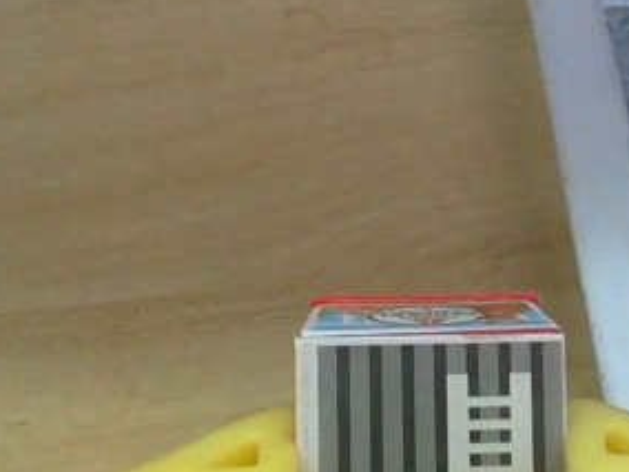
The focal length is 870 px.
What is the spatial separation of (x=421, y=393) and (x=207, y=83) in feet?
0.350

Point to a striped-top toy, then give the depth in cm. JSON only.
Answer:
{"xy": [430, 462], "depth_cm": 7.8}

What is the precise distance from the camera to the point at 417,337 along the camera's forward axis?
0.259 feet

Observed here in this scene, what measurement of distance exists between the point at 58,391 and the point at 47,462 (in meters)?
0.011

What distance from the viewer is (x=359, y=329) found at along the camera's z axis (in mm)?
82

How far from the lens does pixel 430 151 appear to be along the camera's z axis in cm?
15.8

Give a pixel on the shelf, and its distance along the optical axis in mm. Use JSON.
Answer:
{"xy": [36, 36], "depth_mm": 180}

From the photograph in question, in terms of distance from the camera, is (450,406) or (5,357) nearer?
(450,406)

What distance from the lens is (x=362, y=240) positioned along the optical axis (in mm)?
155

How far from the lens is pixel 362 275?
0.153 metres

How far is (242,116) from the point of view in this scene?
0.548 ft

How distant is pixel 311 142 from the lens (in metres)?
0.163

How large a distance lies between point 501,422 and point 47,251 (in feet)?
0.354

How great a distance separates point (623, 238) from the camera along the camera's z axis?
4.84 inches

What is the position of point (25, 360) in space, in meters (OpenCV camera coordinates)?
(-0.048, 0.020, 0.157)

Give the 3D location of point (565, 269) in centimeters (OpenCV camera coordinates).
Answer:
(4.3, 0.6, 14.7)

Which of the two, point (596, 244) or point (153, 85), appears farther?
point (153, 85)

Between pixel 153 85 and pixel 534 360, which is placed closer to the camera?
pixel 534 360

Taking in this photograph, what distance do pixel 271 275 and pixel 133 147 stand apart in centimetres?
3.8
